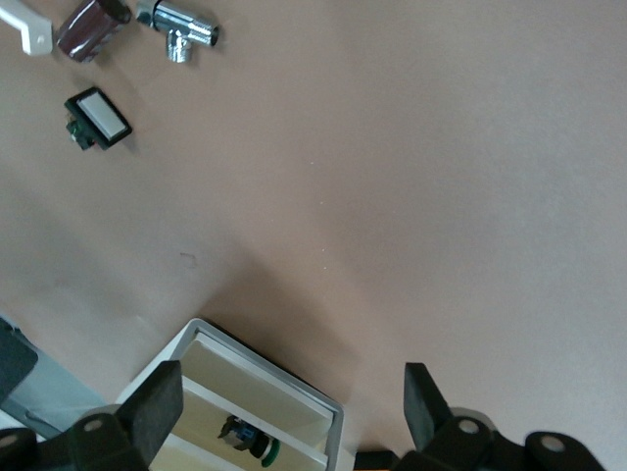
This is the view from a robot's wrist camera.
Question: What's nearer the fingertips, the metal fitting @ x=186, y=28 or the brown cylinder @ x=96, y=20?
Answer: metal fitting

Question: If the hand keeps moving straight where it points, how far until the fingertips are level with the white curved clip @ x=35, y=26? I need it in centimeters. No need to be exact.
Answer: 17

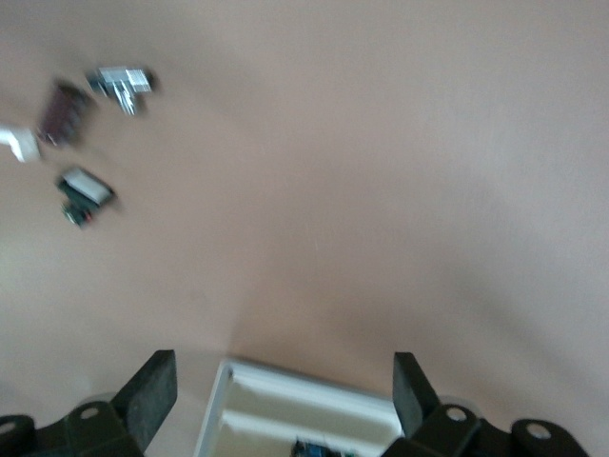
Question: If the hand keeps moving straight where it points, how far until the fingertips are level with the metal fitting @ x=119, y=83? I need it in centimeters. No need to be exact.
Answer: 20

